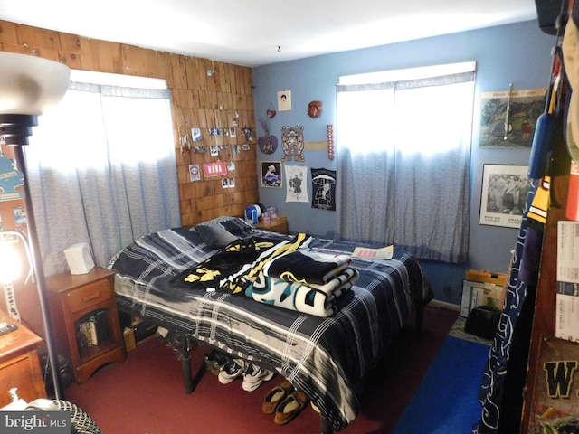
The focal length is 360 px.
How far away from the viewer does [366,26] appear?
2652 mm

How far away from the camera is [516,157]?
2822 millimetres

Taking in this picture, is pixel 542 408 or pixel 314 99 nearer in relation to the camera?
pixel 542 408

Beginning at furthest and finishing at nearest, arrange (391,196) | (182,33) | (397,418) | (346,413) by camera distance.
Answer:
(391,196), (182,33), (397,418), (346,413)

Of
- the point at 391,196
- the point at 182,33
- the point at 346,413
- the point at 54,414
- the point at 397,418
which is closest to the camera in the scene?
the point at 54,414

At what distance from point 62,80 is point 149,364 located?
2090mm

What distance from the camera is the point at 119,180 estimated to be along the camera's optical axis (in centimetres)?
286

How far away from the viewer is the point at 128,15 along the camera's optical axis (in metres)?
2.24

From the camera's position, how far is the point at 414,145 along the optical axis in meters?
3.16

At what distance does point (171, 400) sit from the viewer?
2.30 m

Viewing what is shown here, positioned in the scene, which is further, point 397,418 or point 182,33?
point 182,33

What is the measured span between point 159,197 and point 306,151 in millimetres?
1552

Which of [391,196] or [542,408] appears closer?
[542,408]

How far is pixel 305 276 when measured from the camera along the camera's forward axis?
1990mm

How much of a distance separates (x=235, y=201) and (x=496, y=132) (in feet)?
8.31

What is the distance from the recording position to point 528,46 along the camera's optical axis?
104 inches

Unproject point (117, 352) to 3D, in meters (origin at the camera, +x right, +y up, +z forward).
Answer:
(-1.27, -0.99, 2.67)

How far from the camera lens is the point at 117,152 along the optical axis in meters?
2.84

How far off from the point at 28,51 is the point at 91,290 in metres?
1.62

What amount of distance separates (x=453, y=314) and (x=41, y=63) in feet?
11.0

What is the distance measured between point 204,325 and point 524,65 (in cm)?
291

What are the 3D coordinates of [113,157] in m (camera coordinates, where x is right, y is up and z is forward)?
(-1.37, 0.46, 2.82)

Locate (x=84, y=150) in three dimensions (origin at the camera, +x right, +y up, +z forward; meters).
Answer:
(-1.49, 0.48, 2.64)
